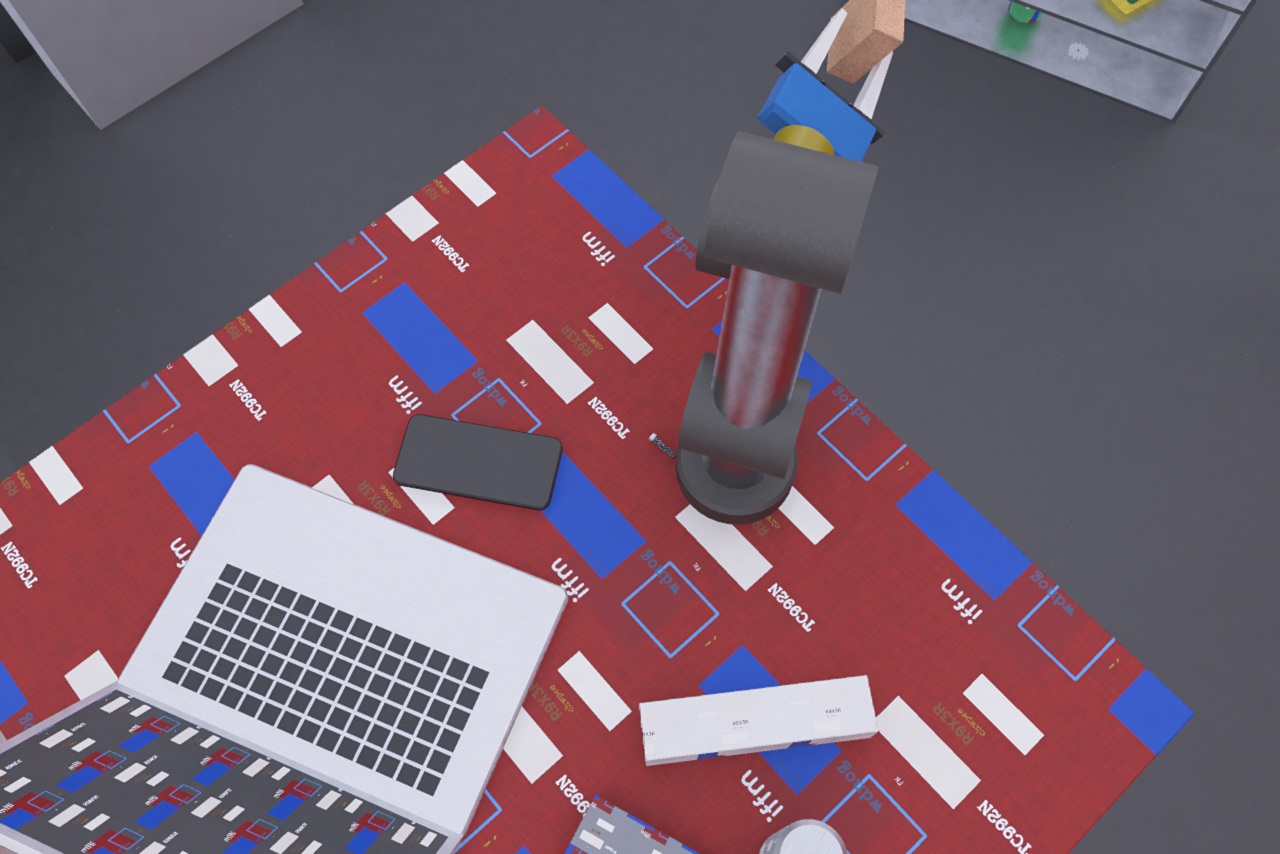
Looking at this photo, what's the depth of the phone located at (478, 462)? (in centimetres)

103.5 cm

the camera and the box located at (757, 720) more than 140 cm apart?

no

the depth at the laptop located at (293, 694)? (in centimetres)

94.7 cm

Which is farther out, the point at (278, 748) or the point at (560, 217)?

the point at (560, 217)

How far is the point at (560, 217) to the laptop located at (293, 694)? (in centimetres)

54.2 cm

How far into the scene is the point at (1222, 429), counting from the camera? (in centimetres)

190.2 cm

Distance of the point at (760, 709) from the lens? (in centimetres)

91.2 cm

Which is closest to the camera between the point at (673, 762) and the point at (1187, 45)?

the point at (673, 762)

